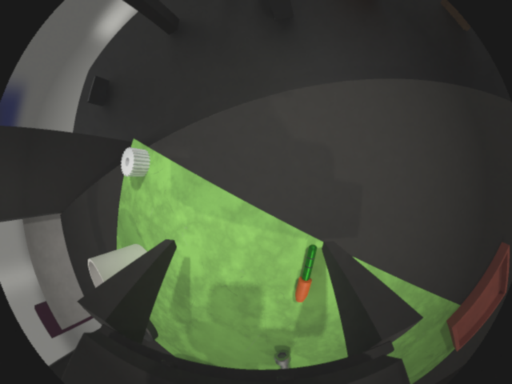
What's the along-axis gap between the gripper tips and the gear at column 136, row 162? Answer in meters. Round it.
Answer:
About 0.06 m
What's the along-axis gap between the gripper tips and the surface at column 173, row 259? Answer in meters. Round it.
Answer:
About 0.03 m
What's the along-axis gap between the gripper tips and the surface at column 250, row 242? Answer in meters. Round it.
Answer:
About 0.02 m
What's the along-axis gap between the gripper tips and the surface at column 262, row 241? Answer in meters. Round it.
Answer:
About 0.02 m
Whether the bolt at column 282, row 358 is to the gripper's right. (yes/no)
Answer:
Yes
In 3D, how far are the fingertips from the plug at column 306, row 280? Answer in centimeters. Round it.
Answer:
About 5 cm
